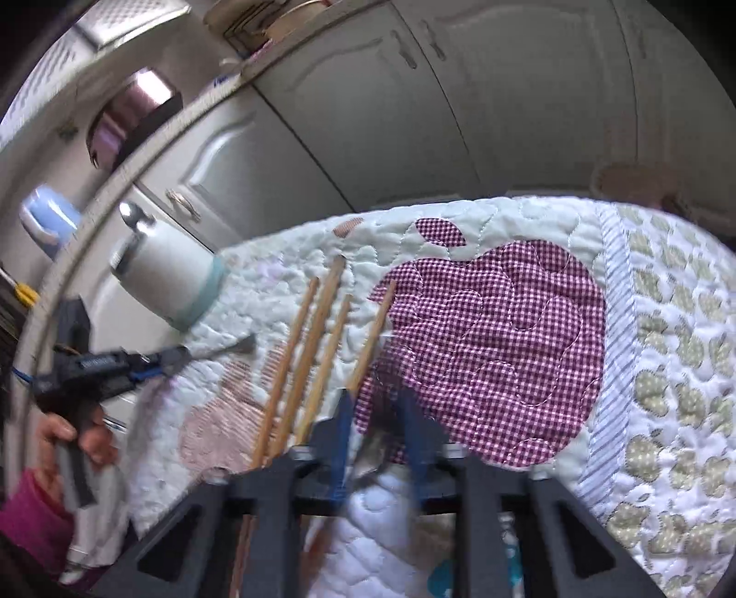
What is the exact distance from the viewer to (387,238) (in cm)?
17.6

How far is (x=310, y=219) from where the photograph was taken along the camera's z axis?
81.2cm

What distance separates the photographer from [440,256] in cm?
15.0

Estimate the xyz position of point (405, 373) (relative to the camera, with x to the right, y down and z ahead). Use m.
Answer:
(0.016, 0.022, 0.132)

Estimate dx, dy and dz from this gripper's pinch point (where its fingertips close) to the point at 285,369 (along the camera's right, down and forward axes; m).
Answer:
(-0.054, -0.010, 0.042)

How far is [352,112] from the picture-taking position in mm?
585

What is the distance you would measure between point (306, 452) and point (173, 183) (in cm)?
65.3

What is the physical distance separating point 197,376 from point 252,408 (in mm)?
102

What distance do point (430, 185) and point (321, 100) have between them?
0.40m

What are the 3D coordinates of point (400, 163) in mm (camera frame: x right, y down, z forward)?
(85, -464, 714)

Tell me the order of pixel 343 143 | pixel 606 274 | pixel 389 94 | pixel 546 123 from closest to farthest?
pixel 606 274
pixel 546 123
pixel 389 94
pixel 343 143

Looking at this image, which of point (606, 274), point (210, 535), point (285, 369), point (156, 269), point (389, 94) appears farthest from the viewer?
point (389, 94)

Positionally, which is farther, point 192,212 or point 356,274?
point 192,212

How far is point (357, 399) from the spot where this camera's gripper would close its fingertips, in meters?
0.01

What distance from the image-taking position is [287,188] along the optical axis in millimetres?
718

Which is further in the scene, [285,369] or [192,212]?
[192,212]

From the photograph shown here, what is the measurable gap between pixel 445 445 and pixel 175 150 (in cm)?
71.6

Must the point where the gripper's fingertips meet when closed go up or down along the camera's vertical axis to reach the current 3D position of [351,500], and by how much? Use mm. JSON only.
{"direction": "down", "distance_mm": 42}

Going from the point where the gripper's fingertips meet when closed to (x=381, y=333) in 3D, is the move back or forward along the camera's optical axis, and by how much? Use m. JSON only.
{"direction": "forward", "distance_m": 0.020}

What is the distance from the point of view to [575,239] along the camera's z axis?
112mm

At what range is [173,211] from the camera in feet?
1.53

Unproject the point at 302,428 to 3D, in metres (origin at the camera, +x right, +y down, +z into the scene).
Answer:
(-0.036, 0.055, 0.143)

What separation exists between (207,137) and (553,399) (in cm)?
77.3

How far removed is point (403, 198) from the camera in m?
0.84

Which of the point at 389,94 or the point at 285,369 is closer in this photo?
the point at 285,369

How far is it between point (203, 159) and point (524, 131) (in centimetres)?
75.0

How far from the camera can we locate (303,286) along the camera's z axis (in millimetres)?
206
